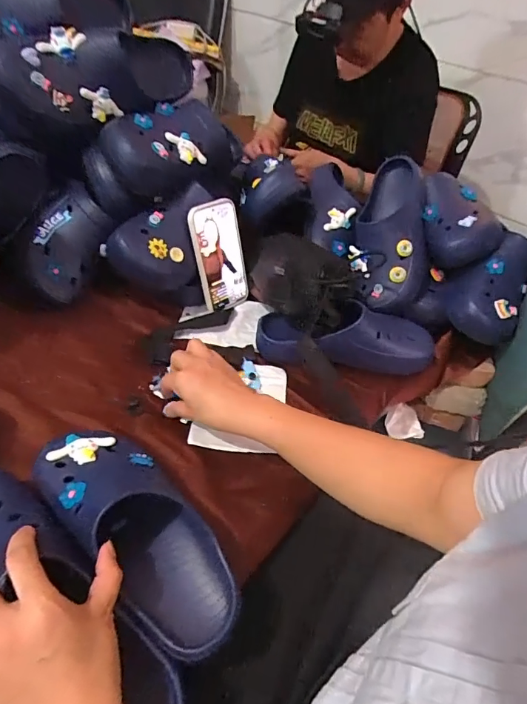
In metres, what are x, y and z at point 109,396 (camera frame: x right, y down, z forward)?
(-0.200, 0.057, 0.559)

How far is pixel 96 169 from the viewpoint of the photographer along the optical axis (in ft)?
1.96

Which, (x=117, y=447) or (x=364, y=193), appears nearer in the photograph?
(x=117, y=447)

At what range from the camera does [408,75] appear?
117.9cm

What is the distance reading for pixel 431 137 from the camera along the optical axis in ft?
4.54

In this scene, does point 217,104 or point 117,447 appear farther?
point 217,104

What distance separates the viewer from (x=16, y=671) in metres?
0.27

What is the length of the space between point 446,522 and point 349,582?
0.502 feet

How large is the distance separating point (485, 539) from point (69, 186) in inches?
25.91

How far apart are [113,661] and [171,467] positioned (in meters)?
0.21

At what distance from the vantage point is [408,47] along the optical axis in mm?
1042

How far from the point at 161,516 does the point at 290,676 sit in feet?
0.68

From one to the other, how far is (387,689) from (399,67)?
1.32 meters

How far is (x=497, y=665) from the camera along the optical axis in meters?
0.21

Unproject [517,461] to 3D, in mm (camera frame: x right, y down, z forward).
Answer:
(189, 81, 320)

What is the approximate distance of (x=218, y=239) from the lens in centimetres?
65.6

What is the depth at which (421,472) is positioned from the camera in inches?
16.50

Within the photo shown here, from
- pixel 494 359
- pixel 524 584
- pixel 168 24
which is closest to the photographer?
pixel 524 584

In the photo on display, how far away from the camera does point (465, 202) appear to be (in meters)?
0.69

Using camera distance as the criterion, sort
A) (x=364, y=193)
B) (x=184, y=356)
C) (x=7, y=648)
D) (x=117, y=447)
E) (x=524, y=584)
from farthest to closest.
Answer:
(x=364, y=193) → (x=184, y=356) → (x=117, y=447) → (x=7, y=648) → (x=524, y=584)

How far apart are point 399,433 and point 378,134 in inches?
44.72

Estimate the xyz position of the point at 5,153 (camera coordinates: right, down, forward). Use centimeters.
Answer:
(-36.4, -27.9, 60.5)

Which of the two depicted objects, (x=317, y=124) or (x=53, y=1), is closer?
(x=53, y=1)
